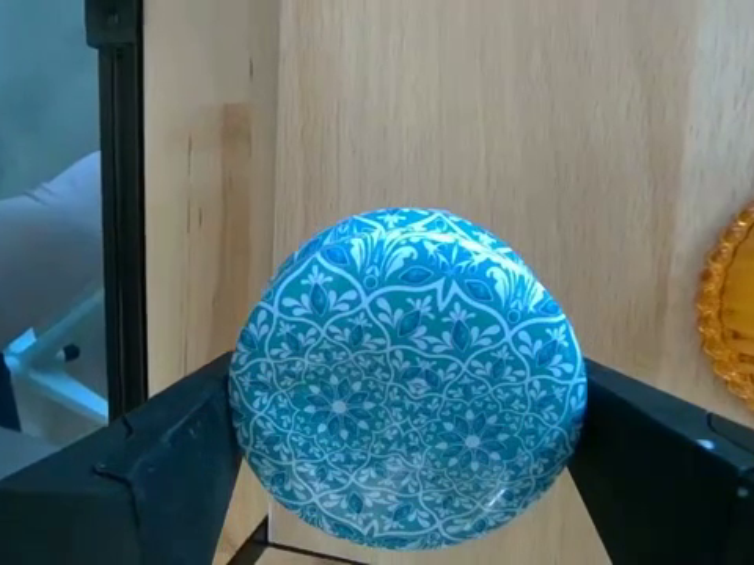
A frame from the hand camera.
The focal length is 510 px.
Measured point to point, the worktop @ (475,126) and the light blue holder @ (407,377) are 0.082m apart.
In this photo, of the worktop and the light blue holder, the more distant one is the worktop.
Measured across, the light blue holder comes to 0.057m.
